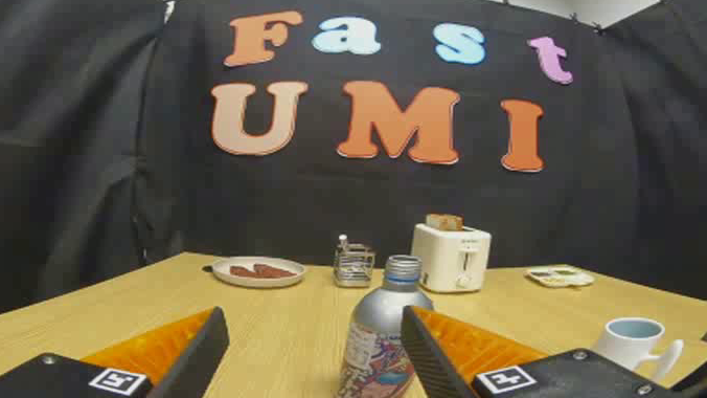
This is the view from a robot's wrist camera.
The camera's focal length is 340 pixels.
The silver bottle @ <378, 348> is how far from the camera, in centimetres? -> The silver bottle @ <378, 348> sits about 22.7 centimetres away.
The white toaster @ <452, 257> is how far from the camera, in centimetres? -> The white toaster @ <452, 257> sits about 60.9 centimetres away.
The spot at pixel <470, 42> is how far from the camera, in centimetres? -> The spot at pixel <470, 42> sits about 84.6 centimetres away.
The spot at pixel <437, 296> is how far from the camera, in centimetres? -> The spot at pixel <437, 296> sits about 59.7 centimetres away.
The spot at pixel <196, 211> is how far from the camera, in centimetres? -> The spot at pixel <196, 211> sits about 84.4 centimetres away.
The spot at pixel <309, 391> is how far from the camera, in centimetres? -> The spot at pixel <309, 391> sits about 27.8 centimetres away.
